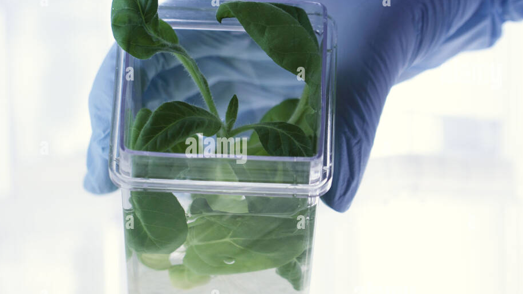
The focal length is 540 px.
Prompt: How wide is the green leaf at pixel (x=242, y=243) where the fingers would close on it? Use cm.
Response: roughly 2.0 centimeters

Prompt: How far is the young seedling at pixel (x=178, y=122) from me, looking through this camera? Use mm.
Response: roughly 175 millimeters

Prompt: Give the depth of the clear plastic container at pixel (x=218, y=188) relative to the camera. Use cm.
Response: roughly 18.1 centimeters

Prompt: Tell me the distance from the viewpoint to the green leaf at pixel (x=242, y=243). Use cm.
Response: roughly 19.0 centimeters

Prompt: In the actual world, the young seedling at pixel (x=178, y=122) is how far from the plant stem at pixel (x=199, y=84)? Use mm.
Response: roughly 25 millimeters

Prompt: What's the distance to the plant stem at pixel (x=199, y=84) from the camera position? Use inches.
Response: roughly 7.6 inches

